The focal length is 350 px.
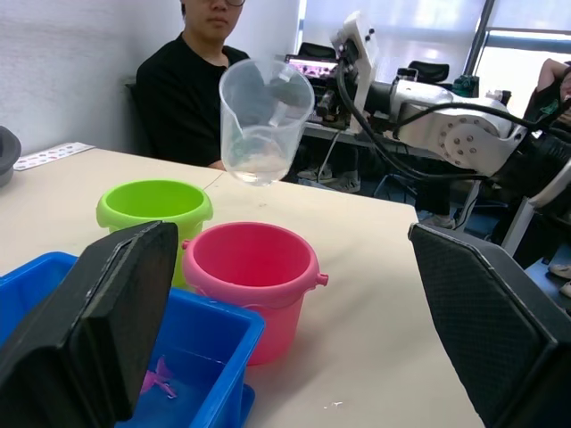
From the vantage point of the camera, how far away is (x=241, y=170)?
39.4cm

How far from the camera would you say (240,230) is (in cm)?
36.1

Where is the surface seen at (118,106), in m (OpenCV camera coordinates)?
(-0.441, -0.283, 0.950)

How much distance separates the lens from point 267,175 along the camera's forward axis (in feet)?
1.29

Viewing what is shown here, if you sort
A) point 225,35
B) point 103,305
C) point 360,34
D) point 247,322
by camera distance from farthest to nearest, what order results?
point 225,35 → point 360,34 → point 247,322 → point 103,305

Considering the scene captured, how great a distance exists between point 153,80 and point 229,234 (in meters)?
0.74

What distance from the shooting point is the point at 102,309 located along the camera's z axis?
5.8 centimetres

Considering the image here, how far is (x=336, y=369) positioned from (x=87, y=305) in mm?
312

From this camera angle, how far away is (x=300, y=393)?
30.0cm

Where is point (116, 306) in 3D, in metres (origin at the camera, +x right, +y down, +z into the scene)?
(-0.028, 0.017, 0.061)

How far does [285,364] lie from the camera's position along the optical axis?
0.33 metres

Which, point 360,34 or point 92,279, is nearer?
point 92,279

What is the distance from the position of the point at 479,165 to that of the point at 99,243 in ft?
1.16

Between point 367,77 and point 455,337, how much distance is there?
31.1 cm

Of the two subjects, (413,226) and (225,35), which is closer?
(413,226)

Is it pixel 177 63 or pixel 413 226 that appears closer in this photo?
pixel 413 226

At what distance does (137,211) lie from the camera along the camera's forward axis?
42.2 centimetres

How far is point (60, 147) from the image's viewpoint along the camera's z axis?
80.4cm

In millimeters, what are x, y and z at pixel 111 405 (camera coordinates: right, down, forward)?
(-31, 36, 64)

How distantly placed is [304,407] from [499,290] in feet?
0.89

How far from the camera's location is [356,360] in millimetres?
338

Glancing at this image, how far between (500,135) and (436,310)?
0.969ft

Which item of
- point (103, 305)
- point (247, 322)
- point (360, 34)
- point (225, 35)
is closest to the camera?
point (103, 305)
